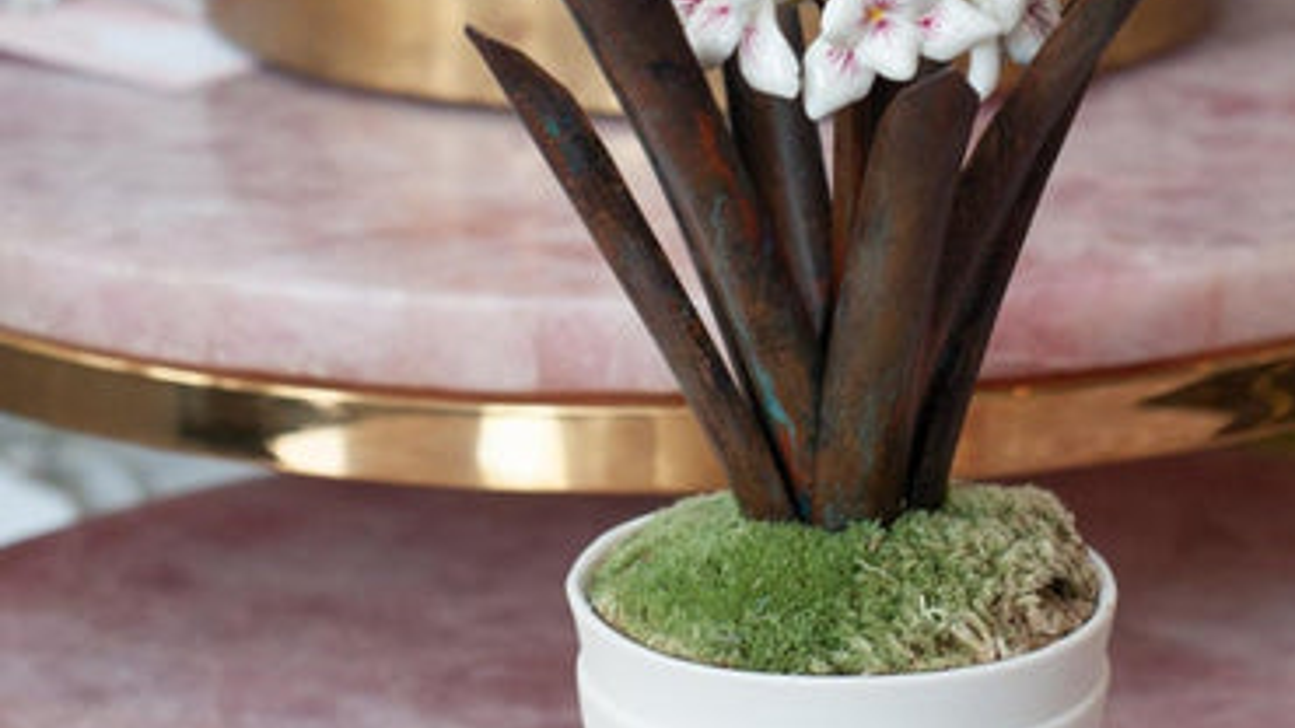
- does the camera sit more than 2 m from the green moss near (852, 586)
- no
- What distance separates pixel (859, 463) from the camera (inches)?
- 33.5 in
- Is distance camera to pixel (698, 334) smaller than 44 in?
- yes
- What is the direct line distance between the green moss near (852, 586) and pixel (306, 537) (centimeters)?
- 36.1 cm
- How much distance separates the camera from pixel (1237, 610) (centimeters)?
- 111.2 cm
